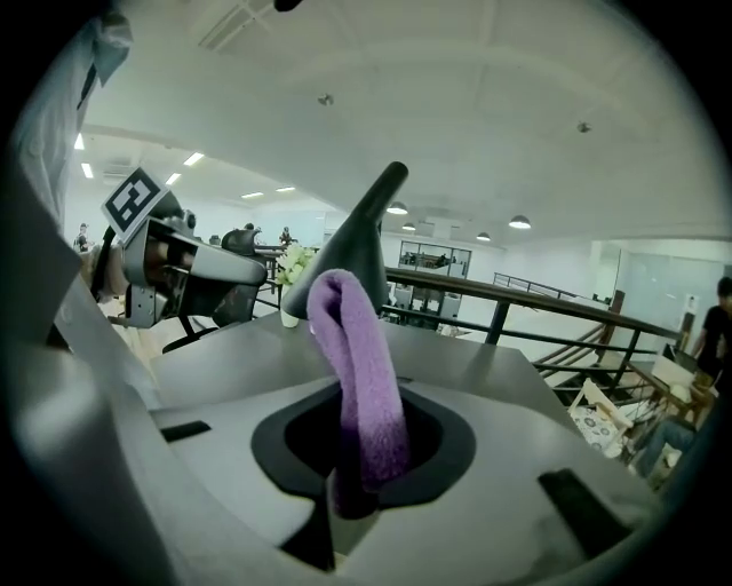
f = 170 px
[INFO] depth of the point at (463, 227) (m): 5.53
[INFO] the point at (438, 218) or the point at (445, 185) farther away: point at (438, 218)
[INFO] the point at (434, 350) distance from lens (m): 0.63
